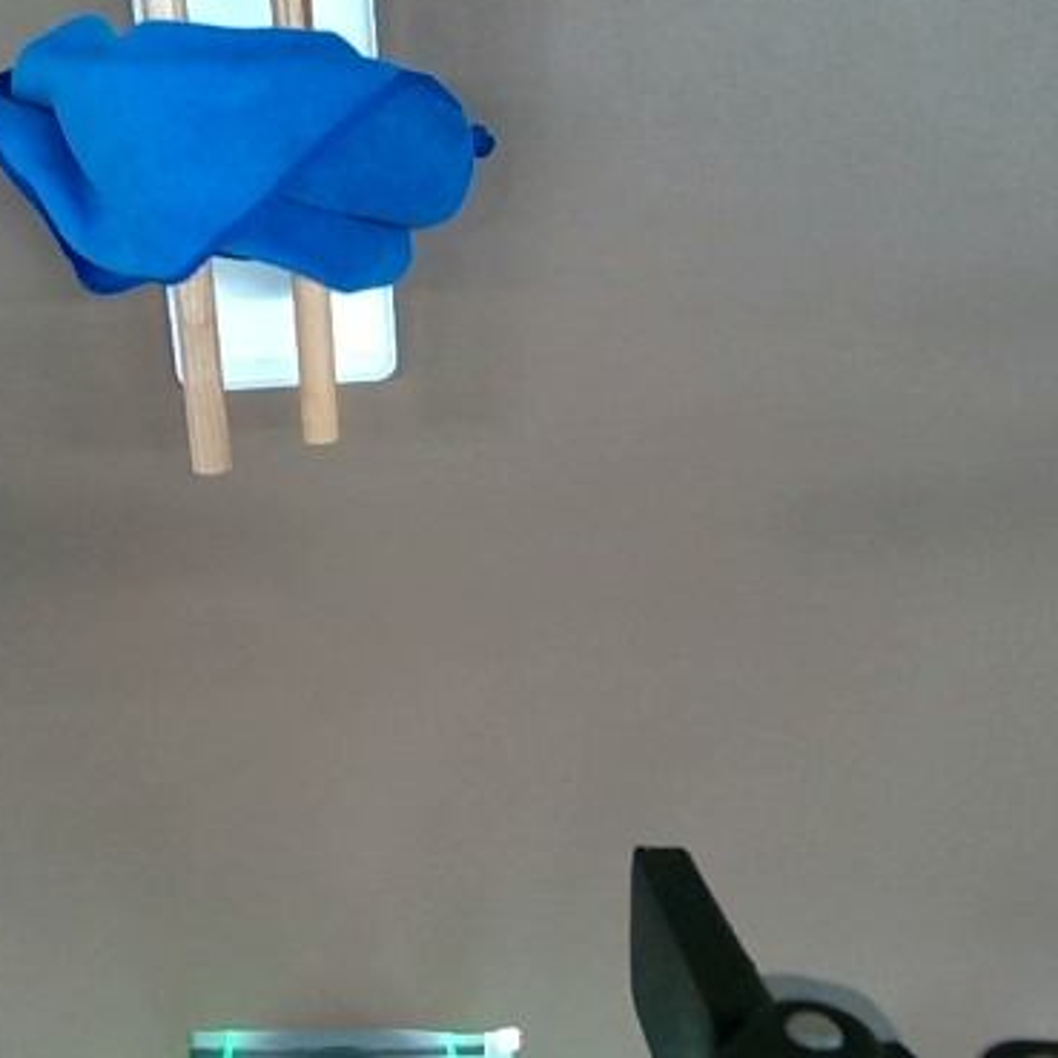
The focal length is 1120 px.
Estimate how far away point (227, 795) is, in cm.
61.4
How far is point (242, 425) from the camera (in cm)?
55.2
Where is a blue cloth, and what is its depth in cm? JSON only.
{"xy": [170, 144], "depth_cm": 37.0}
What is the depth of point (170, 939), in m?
0.64
